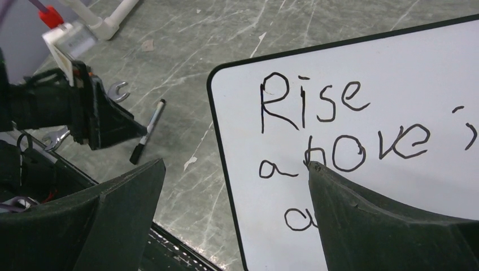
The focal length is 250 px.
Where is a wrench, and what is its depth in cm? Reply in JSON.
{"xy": [55, 136], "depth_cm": 52.9}
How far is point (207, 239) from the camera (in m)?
0.403
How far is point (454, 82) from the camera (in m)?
0.258
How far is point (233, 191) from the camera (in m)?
0.318
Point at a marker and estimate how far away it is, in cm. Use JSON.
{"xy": [138, 149], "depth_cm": 47.4}
